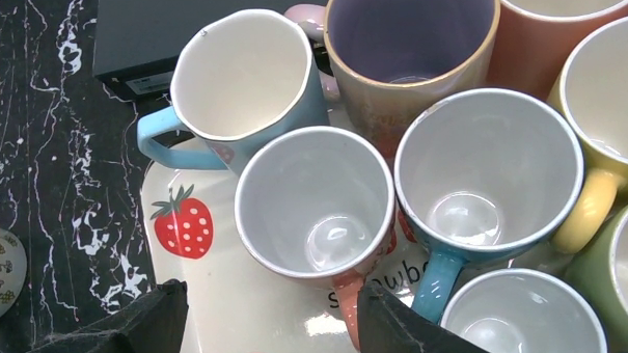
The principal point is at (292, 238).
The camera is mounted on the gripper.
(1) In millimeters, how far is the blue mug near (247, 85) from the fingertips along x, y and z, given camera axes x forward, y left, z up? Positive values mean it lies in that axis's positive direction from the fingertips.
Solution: [114, 19, 107]
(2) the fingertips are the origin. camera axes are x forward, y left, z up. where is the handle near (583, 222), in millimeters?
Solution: [50, -138, 25]
